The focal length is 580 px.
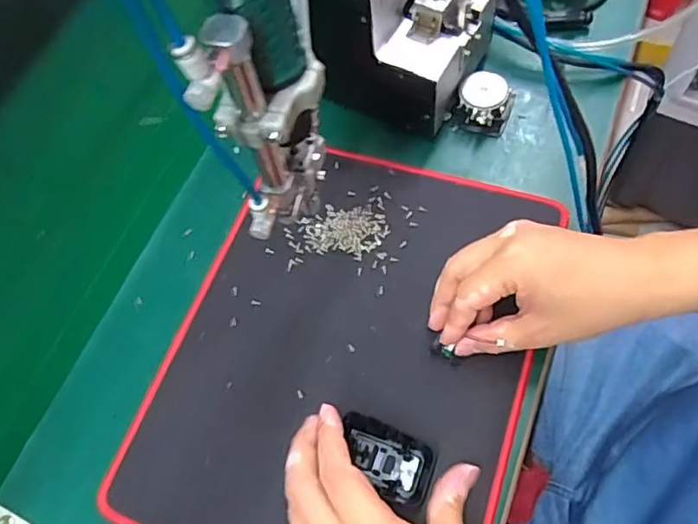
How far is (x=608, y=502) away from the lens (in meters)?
0.435

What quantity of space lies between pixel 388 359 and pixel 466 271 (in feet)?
0.307

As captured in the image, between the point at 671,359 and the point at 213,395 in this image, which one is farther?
the point at 671,359

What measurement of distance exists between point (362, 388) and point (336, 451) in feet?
0.274

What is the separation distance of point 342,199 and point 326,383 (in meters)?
0.162

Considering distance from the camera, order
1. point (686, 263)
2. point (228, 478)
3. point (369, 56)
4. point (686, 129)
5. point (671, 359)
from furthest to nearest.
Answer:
point (686, 129)
point (671, 359)
point (369, 56)
point (228, 478)
point (686, 263)

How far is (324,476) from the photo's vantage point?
1.143 feet

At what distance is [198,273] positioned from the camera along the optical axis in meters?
0.498

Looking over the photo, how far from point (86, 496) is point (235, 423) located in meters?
0.120

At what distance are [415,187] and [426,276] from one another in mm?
82

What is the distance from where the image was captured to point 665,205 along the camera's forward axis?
3.872 ft

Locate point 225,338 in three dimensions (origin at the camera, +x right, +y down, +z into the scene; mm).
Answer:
(-99, 61, 463)

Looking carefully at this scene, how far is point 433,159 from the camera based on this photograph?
519 mm

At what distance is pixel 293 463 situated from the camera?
0.365m

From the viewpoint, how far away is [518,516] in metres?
0.822

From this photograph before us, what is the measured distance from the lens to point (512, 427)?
41.5 centimetres

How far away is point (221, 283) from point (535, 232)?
10.07 inches

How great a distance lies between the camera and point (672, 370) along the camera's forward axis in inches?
20.56

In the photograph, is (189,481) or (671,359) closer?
(189,481)

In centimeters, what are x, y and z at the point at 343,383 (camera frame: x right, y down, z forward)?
(-0.4, 9.1, 43.6)

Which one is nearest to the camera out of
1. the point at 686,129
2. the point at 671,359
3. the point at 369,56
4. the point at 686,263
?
the point at 686,263

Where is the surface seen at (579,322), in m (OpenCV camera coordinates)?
(0.146, 0.038, 0.365)

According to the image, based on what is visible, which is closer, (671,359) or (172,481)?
(172,481)
